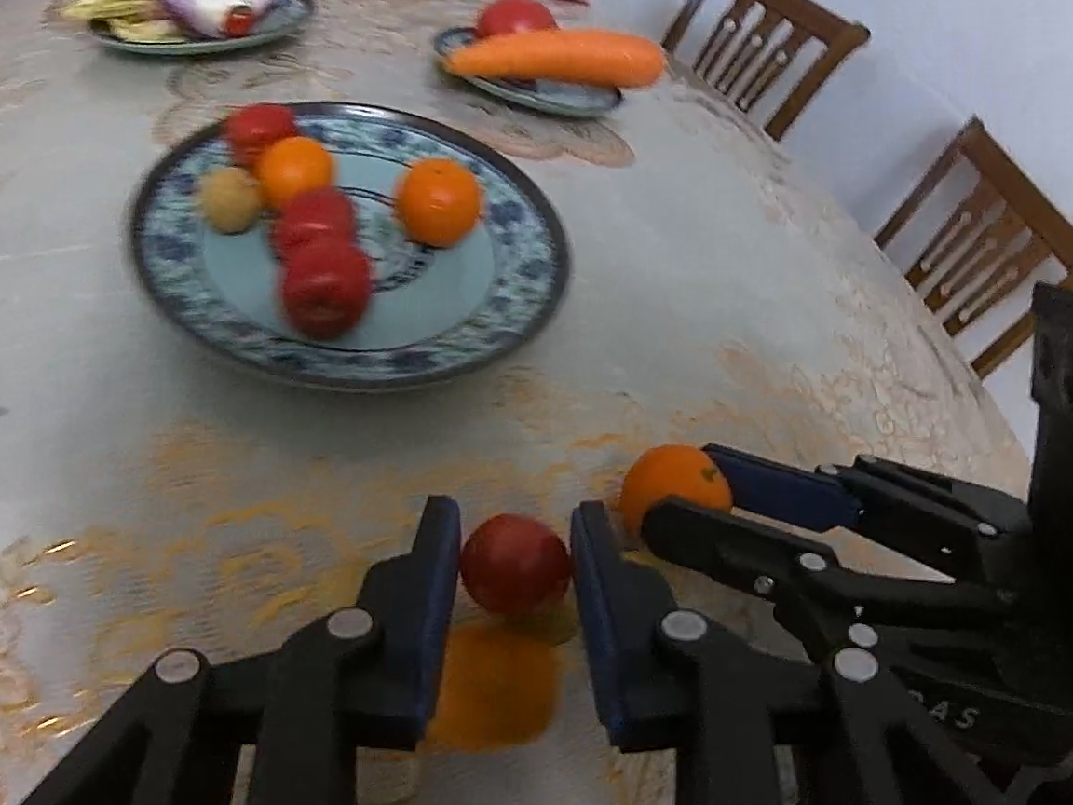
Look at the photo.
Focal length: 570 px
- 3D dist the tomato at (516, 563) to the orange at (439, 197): 6 in
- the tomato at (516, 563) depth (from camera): 5 in
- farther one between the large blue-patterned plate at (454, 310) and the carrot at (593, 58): the carrot
